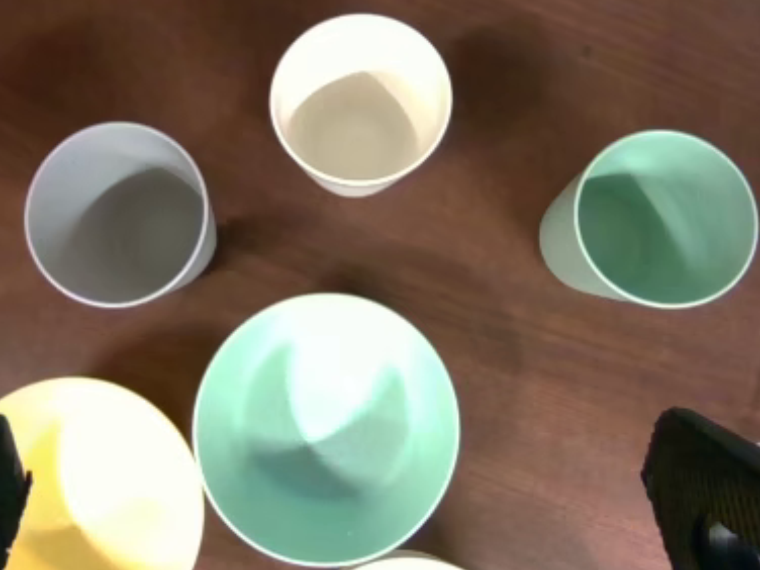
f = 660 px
Prompt: How far up or down in the gripper frame must the TCP shift to be aligned with the yellow bowl at [112, 520]? Round it.
Response: 21 cm down

Prompt: how far the green cup at [328, 419] from gripper fingers
Round it.
Response: roughly 25 cm

Prompt: Please say if the yellow bowl at [112, 520] is on the left or right of the tool.
Response: left

Prompt: Given the gripper's current pointing direction, how far ahead of the fingertips is the yellow bowl at [112, 520]? Round it.
Response: roughly 16 cm

